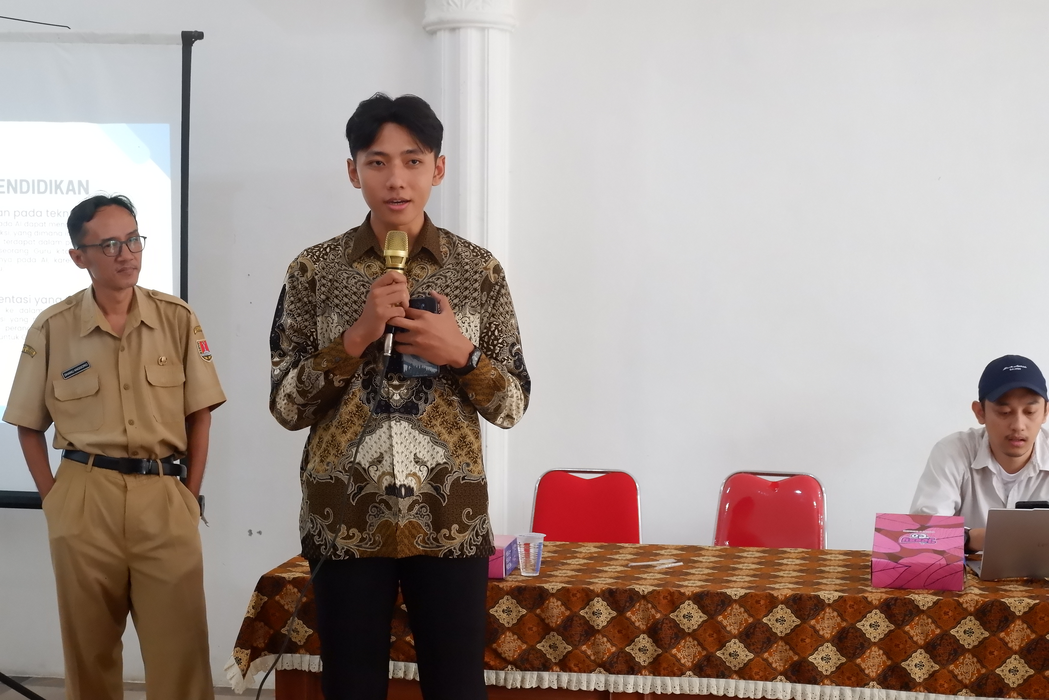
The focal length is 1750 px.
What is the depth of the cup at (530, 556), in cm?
423.2
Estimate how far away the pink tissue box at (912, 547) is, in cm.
411.9
